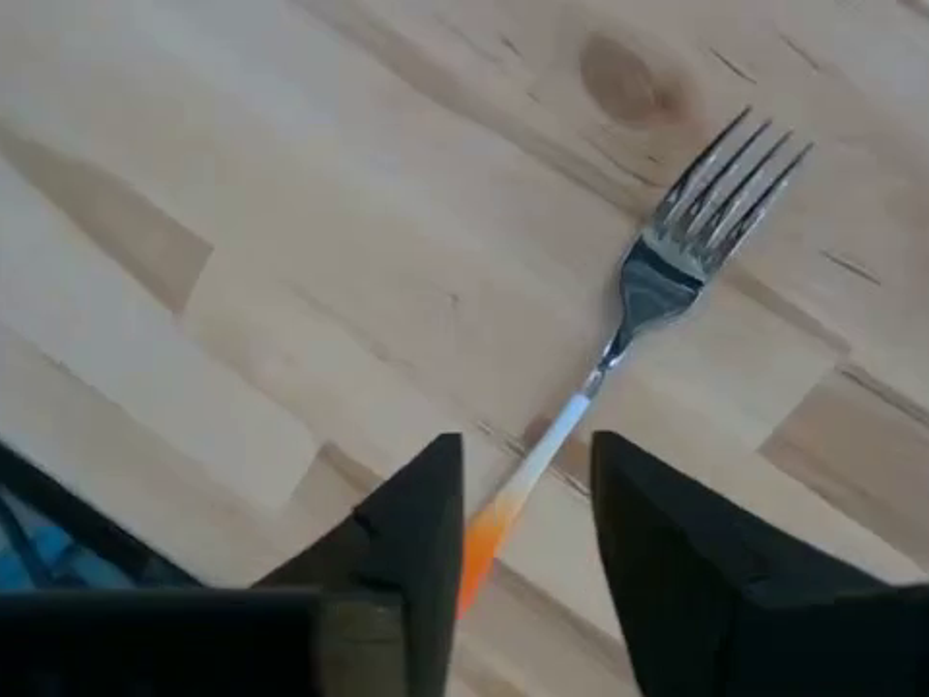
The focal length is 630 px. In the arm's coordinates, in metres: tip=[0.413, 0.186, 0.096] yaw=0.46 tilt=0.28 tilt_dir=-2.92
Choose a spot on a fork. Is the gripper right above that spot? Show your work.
Fork: at (664, 272)
Where the gripper would land: (590, 320)
Error right in the image ~ 0.022 m
Error up in the image ~ 0.017 m
Image right, in the arm's axes = (cos(yaw), sin(yaw)) = (cos(0.46), sin(0.46)) = (0.896, 0.444)
Image up, in the arm's axes = (-sin(yaw), cos(yaw)) = (-0.444, 0.896)
Move = error right * image right + error up * image up = 0.022 * (0.896, 0.444) + 0.017 * (-0.444, 0.896) = (0.012, 0.025) m
Target = tip + move = (0.413, 0.186) + (0.012, 0.025) = (0.425, 0.211) m
Distance to move = sqrt(0.012**2 + 0.025**2) = 0.028 m
Lined up (within 0.02 m)? 0.028 >= 0.02, so no
